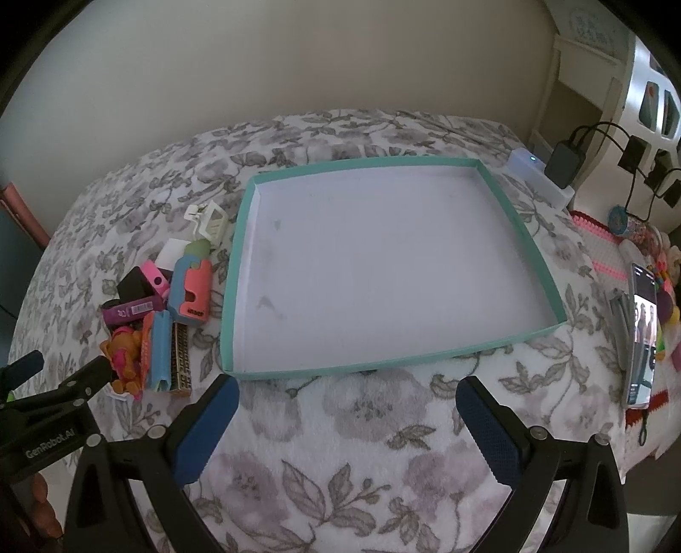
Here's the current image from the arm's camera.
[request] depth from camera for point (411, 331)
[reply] 21.1 cm
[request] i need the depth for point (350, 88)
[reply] 40.8 cm
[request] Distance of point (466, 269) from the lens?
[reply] 23.4 cm
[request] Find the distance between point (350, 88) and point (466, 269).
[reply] 45.3 cm
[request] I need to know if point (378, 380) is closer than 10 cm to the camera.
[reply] no
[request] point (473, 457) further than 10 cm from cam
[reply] yes
